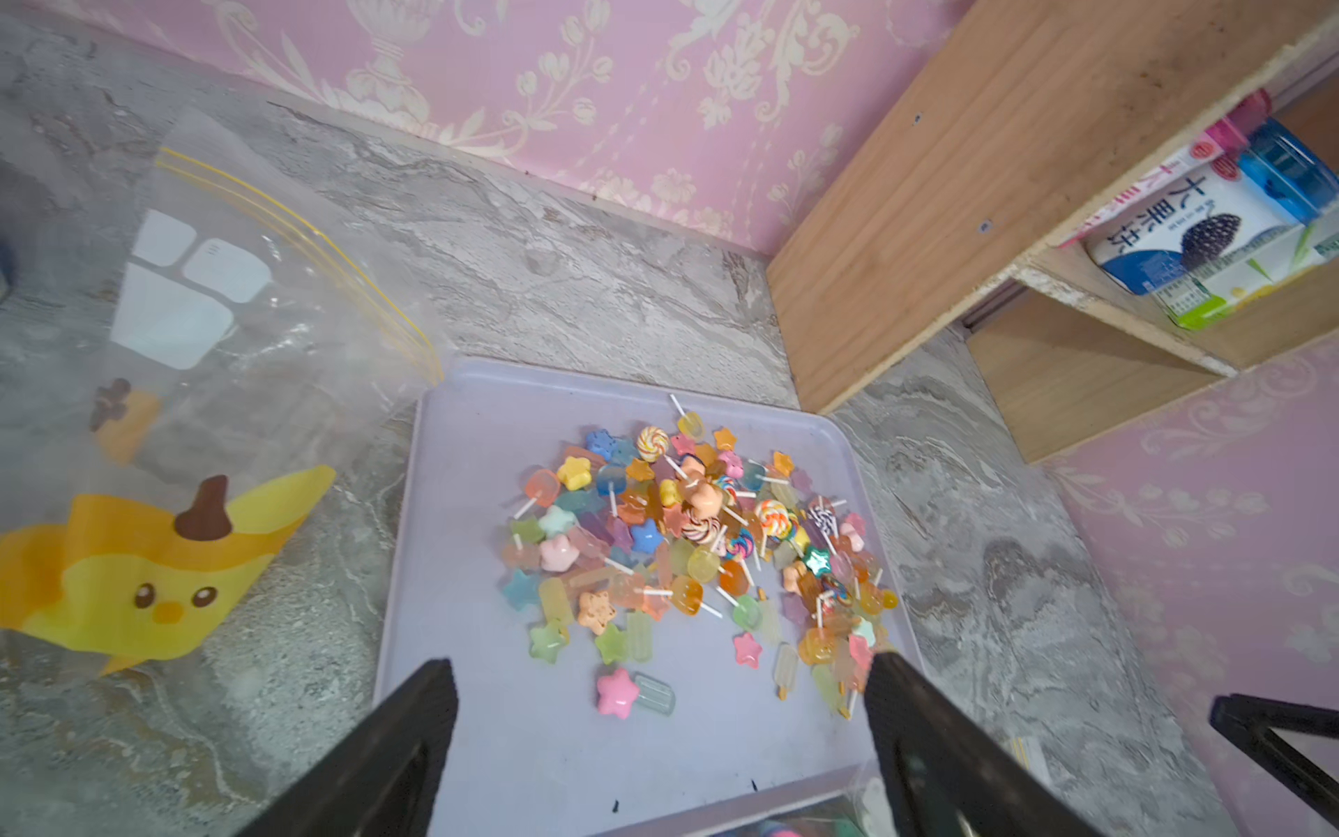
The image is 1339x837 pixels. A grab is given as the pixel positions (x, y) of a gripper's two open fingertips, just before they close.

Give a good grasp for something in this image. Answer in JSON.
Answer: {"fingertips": [[607, 741], [623, 652]]}

